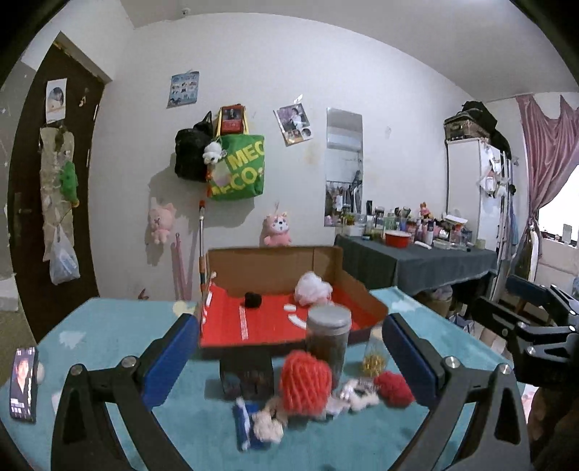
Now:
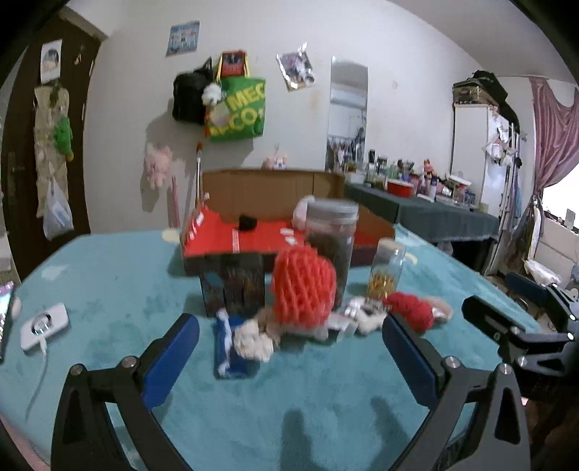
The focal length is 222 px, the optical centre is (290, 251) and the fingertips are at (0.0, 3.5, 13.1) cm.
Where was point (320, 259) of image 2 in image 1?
[318, 364]
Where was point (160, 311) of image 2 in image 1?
[184, 394]
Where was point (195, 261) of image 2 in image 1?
[210, 350]
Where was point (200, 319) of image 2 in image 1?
[220, 401]
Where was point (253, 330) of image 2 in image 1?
[267, 422]
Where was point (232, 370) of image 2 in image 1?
[252, 446]
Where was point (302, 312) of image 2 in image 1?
[304, 406]
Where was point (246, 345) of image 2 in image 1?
[263, 433]
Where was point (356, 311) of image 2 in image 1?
[349, 394]
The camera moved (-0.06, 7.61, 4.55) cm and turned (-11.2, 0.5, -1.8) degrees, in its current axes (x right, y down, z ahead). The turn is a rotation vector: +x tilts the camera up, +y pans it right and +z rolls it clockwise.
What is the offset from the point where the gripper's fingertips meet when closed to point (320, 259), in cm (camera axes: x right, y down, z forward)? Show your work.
In image 1: (318, 364)
Lens distortion: too large to triangulate
Depth by eye ≈ 20.8 cm
Right of the camera = (x − centre x) × depth / focal length = (320 − 290) × 20.8 / 222 = 2.8 cm
Down from the camera = (y − centre y) × depth / focal length = (259 − 251) × 20.8 / 222 = 0.7 cm
Offset = (right, down, depth) − fingertips = (2.8, 0.7, 20.8) − (0.0, 3.5, 13.1) = (2.8, -2.8, 7.7) cm
Between the fingers? no
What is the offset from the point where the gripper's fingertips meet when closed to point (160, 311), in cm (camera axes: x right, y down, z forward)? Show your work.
In image 1: (184, 394)
Lens distortion: too large to triangulate
Depth by eye ≈ 23.2 cm
Right of the camera ≈ -15.9 cm
Down from the camera ≈ 7.3 cm
Offset = (right, down, depth) − fingertips = (-15.9, 7.3, 23.2) − (0.0, 3.5, 13.1) = (-15.9, 3.8, 10.1) cm
Between the fingers? no
